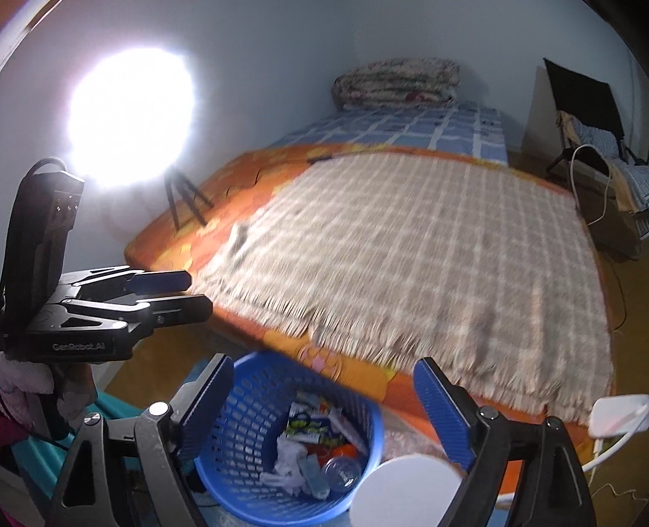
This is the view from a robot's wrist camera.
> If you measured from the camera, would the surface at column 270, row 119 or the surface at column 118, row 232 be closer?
the surface at column 118, row 232
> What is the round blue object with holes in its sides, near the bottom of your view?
A plastic basket
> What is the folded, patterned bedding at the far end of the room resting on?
The blue checked bed
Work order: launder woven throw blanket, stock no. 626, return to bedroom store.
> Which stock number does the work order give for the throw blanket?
626
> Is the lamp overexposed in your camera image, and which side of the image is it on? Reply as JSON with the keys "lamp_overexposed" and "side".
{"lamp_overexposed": true, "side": "left"}
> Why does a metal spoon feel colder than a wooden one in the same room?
Metal conducts heat away from your hand faster than wood does.
